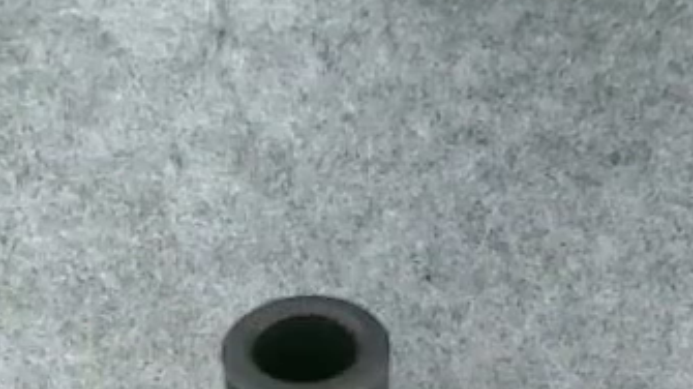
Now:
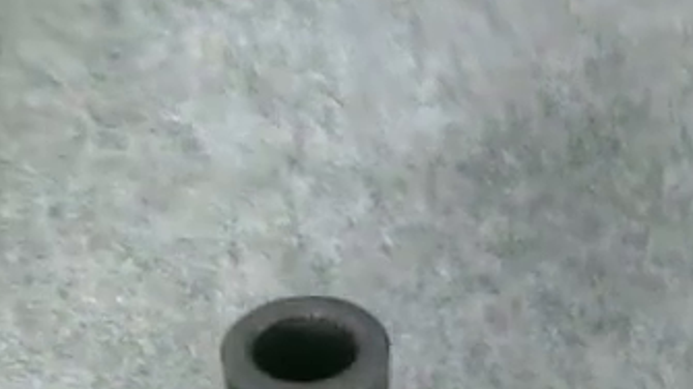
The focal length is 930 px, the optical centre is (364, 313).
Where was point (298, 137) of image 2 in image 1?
[223, 4]
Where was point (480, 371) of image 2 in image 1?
[481, 237]
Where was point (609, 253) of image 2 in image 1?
[615, 70]
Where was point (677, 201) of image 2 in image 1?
out of view
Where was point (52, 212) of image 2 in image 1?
out of view
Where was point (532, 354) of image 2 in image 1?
[540, 208]
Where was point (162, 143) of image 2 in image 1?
[67, 44]
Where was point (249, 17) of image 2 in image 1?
out of view
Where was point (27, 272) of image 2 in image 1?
out of view
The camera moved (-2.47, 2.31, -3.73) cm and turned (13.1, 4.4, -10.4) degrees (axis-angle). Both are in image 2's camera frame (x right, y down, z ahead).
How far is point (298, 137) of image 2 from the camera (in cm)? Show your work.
Match in image 1: (223, 4)
Lens distortion: small
Without the rotation = (223, 4) rotated by (-13.1, -4.4, 10.4) degrees = (195, 198)
Parallax in x = 195 - 298 = -103 px
Pixels from centre = 195 - 364 = -169 px
Depth = (focal length × move right - pixels from centre × move ahead) / parallax = (930 × (-2.47) - (-169) × (-3.73)) / (-103) = (-2297.1 - 630.37) / (-103) = -2927.47 / (-103) = 28.4 cm
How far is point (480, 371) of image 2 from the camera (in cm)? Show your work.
Match in image 1: (481, 237)
Lens distortion: small
Without the rotation = (481, 237) rotated by (-13.1, -4.4, 10.4) degrees = (402, 466)
Parallax in y = 466 - 371 = 95 px
Pixels from centre = 466 - 313 = 153 px
Depth = (focal length × move down - pixels from centre × move ahead) / parallax = (930 × 2.31 - 153 × (-3.73)) / 95 = (2148.3 - (-570.69)) / 95 = 2718.99 / 95 = 28.6 cm
